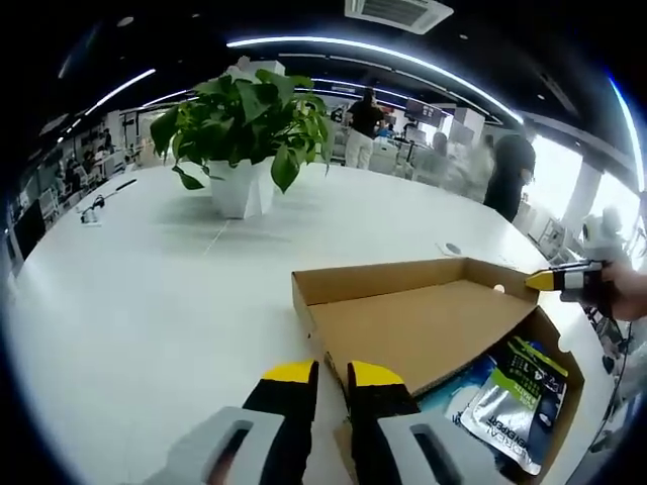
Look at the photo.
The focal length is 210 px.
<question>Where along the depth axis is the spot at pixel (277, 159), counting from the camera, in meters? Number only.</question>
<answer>0.27</answer>
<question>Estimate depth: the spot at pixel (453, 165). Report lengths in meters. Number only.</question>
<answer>2.24</answer>
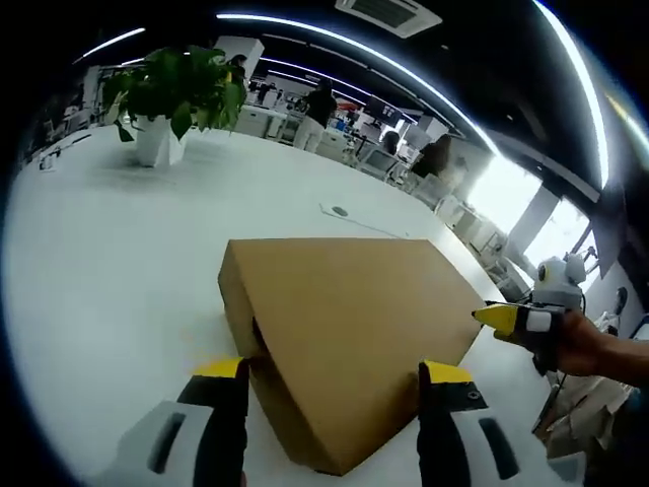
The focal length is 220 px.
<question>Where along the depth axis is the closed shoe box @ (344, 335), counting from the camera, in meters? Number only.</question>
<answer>0.12</answer>
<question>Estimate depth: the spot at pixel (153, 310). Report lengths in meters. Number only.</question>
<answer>0.15</answer>
